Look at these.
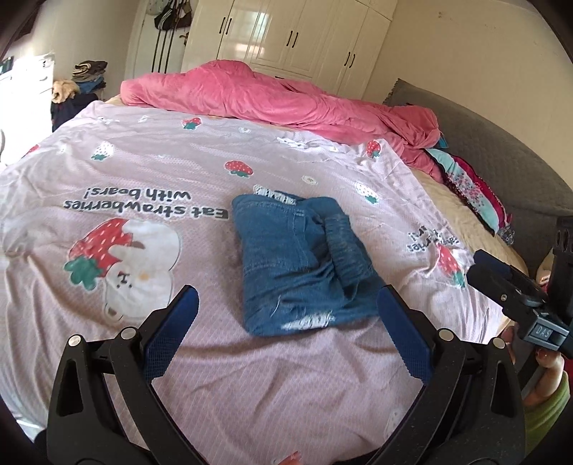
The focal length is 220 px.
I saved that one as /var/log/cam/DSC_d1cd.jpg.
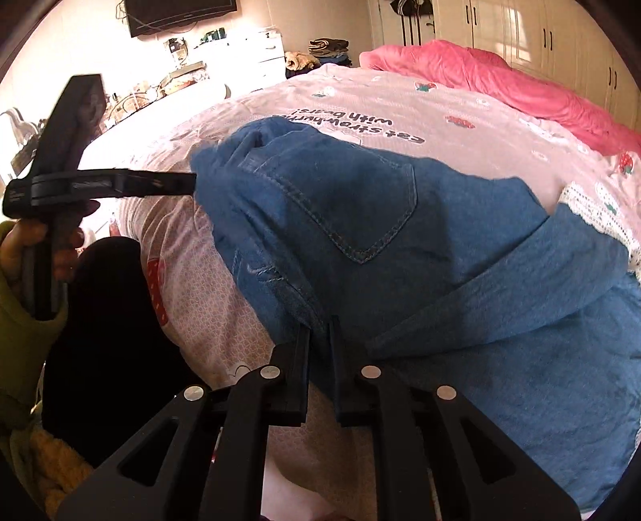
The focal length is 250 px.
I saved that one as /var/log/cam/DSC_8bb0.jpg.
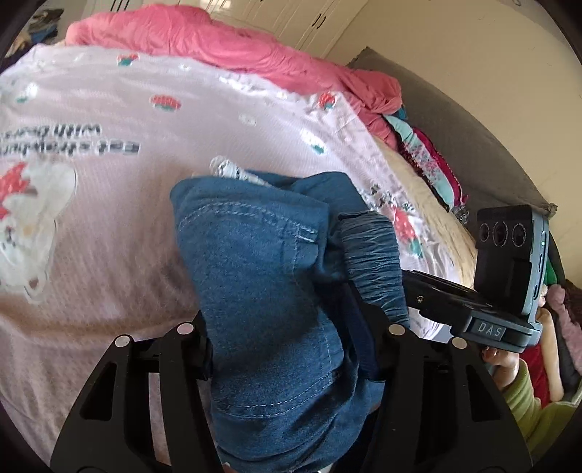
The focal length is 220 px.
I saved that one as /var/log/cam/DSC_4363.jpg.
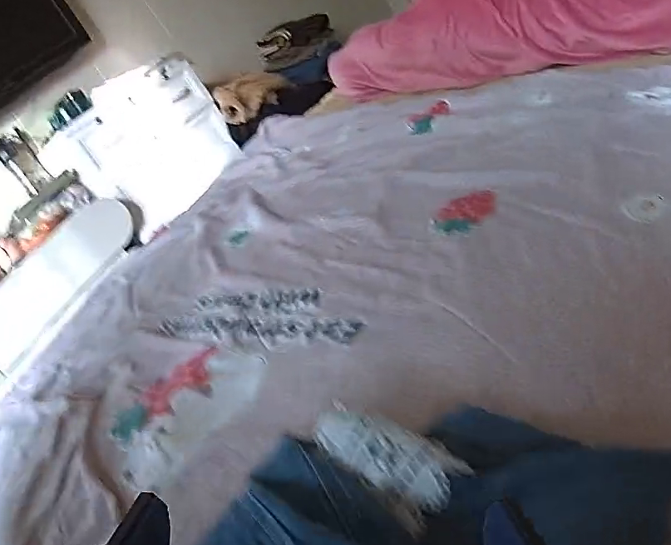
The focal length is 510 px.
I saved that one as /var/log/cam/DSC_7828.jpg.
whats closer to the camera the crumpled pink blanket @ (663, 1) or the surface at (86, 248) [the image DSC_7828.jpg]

The crumpled pink blanket @ (663, 1)

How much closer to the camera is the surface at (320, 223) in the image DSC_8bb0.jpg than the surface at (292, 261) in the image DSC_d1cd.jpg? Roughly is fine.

75 mm

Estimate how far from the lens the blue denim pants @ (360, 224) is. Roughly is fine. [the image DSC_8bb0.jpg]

142 mm

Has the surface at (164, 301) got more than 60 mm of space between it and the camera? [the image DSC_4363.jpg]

Yes

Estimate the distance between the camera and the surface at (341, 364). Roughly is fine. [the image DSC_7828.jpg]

334 mm

